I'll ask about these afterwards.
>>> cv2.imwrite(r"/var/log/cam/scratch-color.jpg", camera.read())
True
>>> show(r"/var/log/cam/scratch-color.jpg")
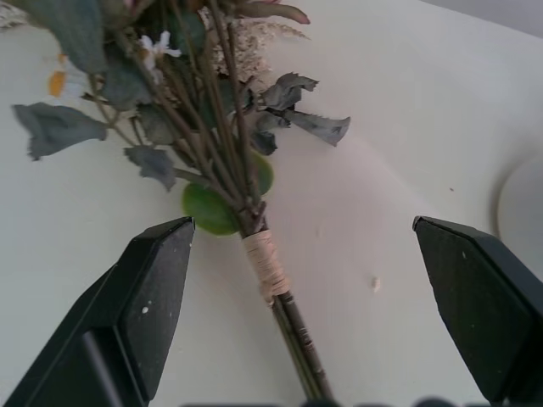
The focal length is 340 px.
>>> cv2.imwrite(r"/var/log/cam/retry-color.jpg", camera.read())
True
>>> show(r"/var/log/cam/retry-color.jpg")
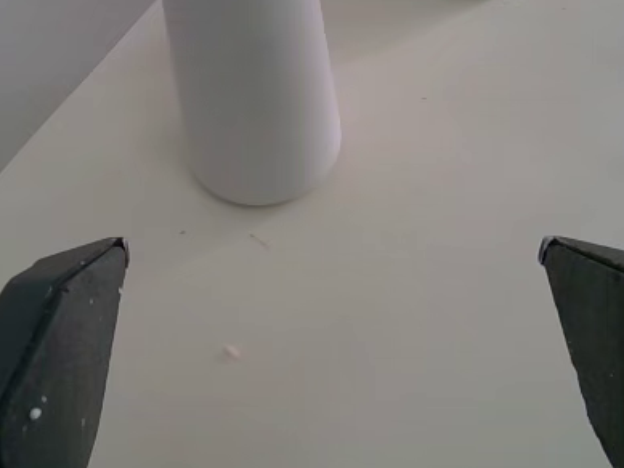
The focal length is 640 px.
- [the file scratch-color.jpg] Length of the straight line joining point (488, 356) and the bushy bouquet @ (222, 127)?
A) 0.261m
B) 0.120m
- B)
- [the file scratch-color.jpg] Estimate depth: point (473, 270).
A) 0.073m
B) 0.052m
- A)
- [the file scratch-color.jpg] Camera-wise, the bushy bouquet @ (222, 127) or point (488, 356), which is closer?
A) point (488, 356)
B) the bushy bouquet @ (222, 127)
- A)
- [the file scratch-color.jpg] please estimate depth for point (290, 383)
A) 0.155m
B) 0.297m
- A)
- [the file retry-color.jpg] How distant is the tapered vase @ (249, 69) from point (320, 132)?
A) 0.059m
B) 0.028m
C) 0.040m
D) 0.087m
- A)
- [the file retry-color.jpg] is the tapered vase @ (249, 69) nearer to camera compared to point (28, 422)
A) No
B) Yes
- A)
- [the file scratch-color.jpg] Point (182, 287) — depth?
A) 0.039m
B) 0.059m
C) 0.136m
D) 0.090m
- D)
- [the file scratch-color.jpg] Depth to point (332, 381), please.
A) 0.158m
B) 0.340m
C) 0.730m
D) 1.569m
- A)
